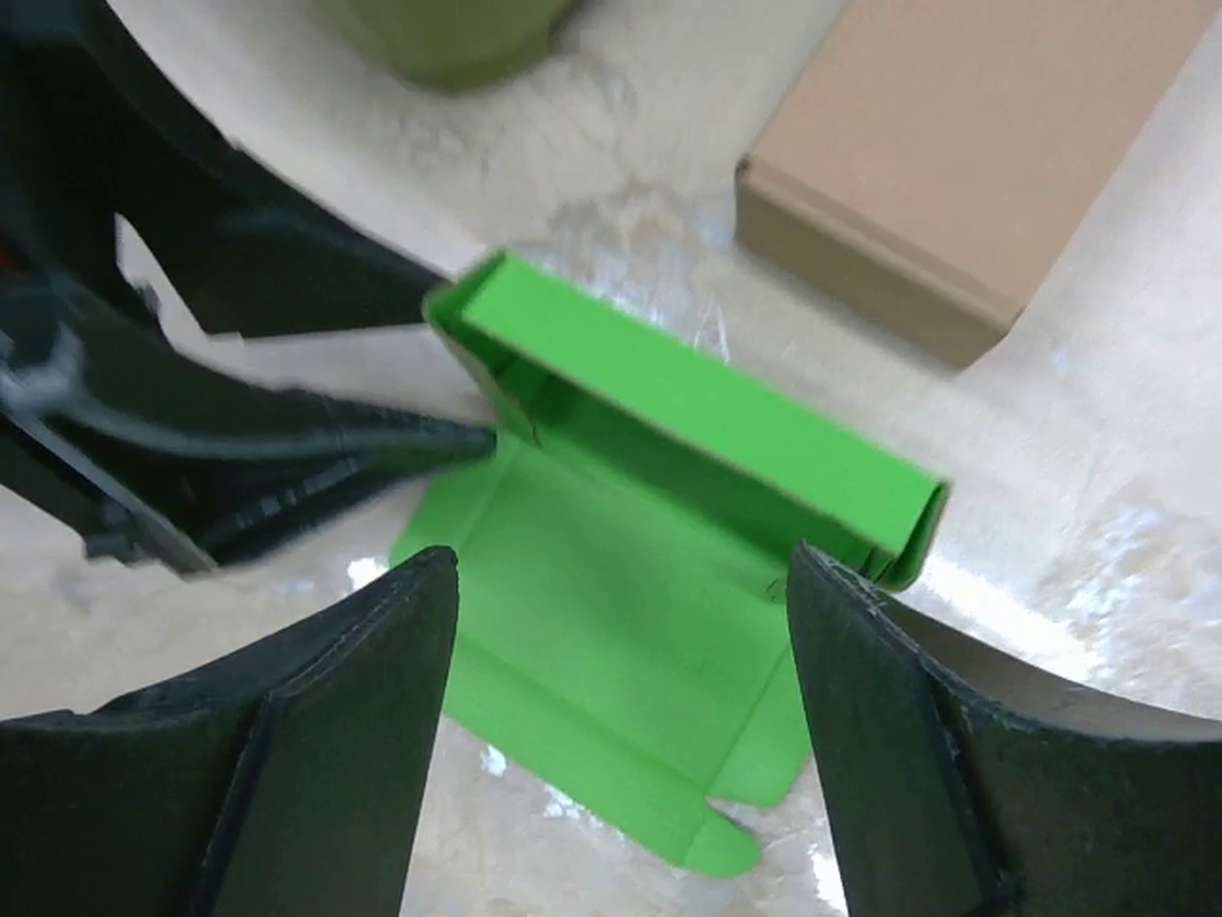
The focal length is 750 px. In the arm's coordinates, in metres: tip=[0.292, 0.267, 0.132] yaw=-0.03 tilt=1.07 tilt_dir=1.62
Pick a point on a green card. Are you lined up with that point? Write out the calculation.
Green card: at (631, 526)
Spot straight below the gripper: (667, 583)
Offset right in the image ≈ -0.014 m
Offset up in the image ≈ 0.020 m
Image right, in the arm's axes = (cos(yaw), sin(yaw)) = (cos(-0.03), sin(-0.03)) = (1.000, -0.030)
Image up, in the arm's axes = (-sin(yaw), cos(yaw)) = (0.030, 1.000)
Move = offset right · image right + offset up · image up = -0.014 · (1.000, -0.030) + 0.020 · (0.030, 1.000) = (-0.013, 0.020) m
Goal = tip + move = (0.292, 0.267) + (-0.013, 0.020) = (0.279, 0.287) m
Distance to move = √((-0.013)² + 0.020²) = 0.024 m
Lined up (within 0.02 m)? 0.024 ≥ 0.02, so no
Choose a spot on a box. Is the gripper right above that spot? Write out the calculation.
Box: at (923, 176)
Spot straight below the gripper: (667, 583)
Offset right in the image ≈ 0.079 m
Offset up in the image ≈ 0.112 m
Image right, in the arm's axes = (cos(yaw), sin(yaw)) = (cos(-0.03), sin(-0.03)) = (1.000, -0.030)
Image up, in the arm's axes = (-sin(yaw), cos(yaw)) = (0.030, 1.000)
Move = offset right · image right + offset up · image up = 0.079 · (1.000, -0.030) + 0.112 · (0.030, 1.000) = (0.082, 0.110) m
Goal = tip + move = (0.292, 0.267) + (0.082, 0.110) = (0.374, 0.377) m
Distance to move = √(0.082² + 0.110²) = 0.137 m
Lined up (within 0.02 m)? 0.137 ≥ 0.02, so no
